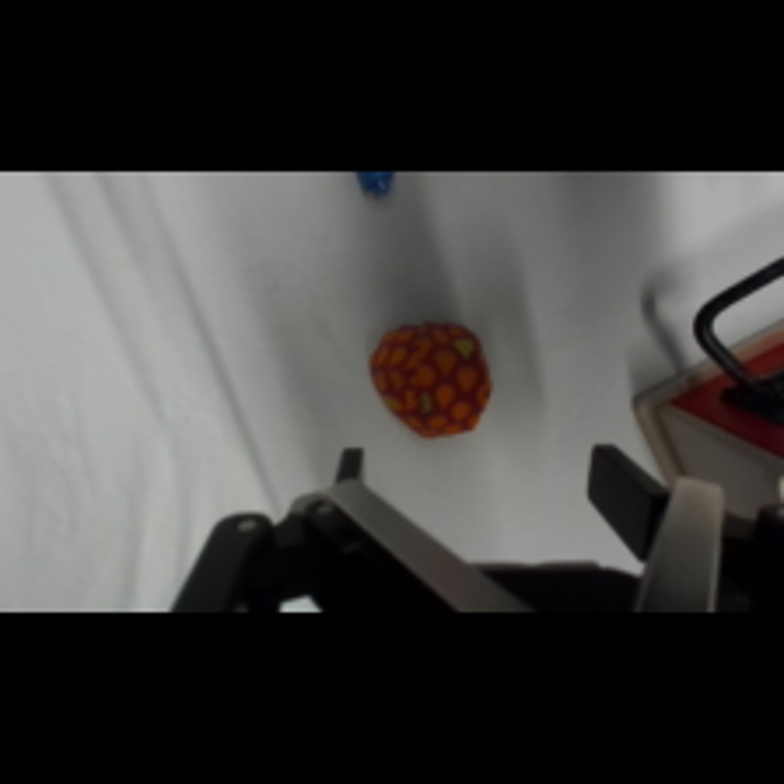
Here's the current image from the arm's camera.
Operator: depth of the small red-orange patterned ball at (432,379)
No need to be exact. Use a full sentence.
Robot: From where the picture was taken, the small red-orange patterned ball at (432,379) is about 21 centimetres away.
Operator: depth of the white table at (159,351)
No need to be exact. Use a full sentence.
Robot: From where the picture was taken, the white table at (159,351) is about 26 centimetres away.
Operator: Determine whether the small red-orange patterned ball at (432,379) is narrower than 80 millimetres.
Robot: yep
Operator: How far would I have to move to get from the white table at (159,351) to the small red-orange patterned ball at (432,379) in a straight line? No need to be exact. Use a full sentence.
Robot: The distance from the white table at (159,351) to the small red-orange patterned ball at (432,379) is 17 centimetres.
